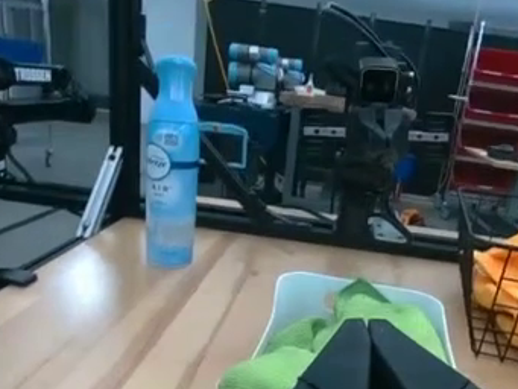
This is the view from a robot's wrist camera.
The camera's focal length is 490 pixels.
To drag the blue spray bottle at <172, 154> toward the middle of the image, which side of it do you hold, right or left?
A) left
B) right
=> B) right
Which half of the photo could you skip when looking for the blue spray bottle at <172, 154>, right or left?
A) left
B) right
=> B) right
